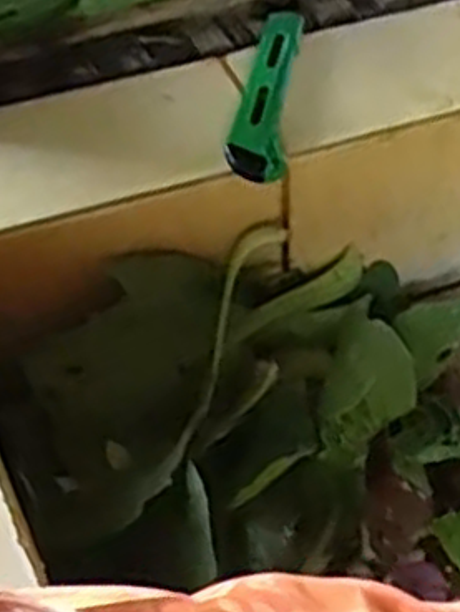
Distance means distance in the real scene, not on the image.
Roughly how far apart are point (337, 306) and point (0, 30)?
0.820ft

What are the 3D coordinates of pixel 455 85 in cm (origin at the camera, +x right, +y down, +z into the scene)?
(13.4, -12.9, 64.6)

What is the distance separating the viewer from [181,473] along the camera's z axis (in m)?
0.56

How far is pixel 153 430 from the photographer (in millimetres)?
621

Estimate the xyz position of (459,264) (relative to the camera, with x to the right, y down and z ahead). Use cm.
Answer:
(15.4, -2.8, 72.3)

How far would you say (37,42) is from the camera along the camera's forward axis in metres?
0.65

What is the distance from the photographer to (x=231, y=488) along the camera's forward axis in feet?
1.85

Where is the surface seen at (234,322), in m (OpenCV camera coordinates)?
(0.003, 0.010, 0.643)

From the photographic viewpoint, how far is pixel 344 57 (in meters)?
0.67

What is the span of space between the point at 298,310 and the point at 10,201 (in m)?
0.18

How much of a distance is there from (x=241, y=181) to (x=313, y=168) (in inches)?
1.69

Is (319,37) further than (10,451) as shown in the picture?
Yes

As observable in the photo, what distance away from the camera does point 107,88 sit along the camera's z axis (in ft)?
2.14

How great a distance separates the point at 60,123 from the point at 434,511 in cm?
30.2

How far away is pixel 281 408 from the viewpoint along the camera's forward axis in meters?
0.61

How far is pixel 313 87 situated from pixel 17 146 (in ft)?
0.55

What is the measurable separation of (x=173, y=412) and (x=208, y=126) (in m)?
0.16

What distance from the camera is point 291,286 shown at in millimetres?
654

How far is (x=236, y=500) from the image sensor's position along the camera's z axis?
1.810ft
